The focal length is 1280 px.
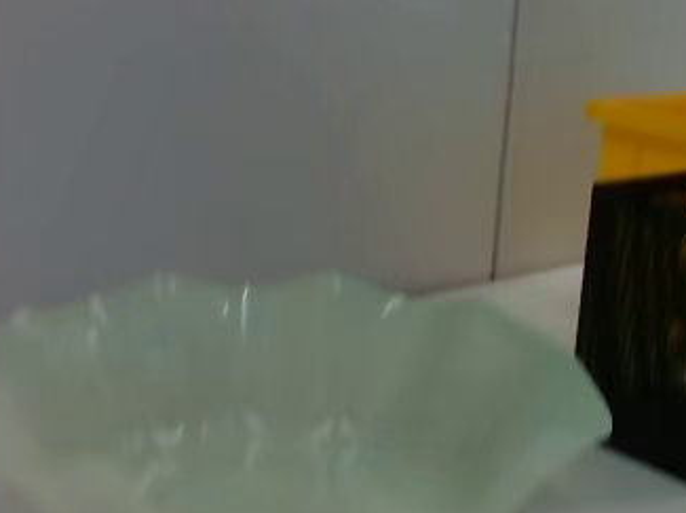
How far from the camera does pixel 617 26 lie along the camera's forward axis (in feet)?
2.57

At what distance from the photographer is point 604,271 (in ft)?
1.69

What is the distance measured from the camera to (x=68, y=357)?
1.609ft

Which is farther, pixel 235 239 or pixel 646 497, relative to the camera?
pixel 235 239

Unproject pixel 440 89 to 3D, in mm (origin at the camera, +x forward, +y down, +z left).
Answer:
(698, -91, -53)

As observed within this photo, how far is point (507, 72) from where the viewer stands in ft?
2.39

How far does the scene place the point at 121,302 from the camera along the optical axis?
1.671ft

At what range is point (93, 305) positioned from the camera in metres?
0.50

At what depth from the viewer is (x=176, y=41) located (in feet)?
1.92

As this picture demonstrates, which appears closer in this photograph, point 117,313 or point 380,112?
point 117,313

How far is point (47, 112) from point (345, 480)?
0.21m

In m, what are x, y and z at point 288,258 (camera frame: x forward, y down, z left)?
(0.660, 0.001, 0.028)

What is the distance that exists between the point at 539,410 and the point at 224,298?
0.14m

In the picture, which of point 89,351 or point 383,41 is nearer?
point 89,351

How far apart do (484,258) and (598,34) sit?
156 mm

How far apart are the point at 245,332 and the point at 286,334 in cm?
1.6

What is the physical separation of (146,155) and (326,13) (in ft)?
0.39

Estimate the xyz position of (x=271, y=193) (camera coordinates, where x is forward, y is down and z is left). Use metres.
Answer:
(0.643, -0.032, 0.036)

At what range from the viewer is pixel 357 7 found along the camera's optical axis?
0.65m

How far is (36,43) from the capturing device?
546 millimetres

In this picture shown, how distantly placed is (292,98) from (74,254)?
0.13 metres
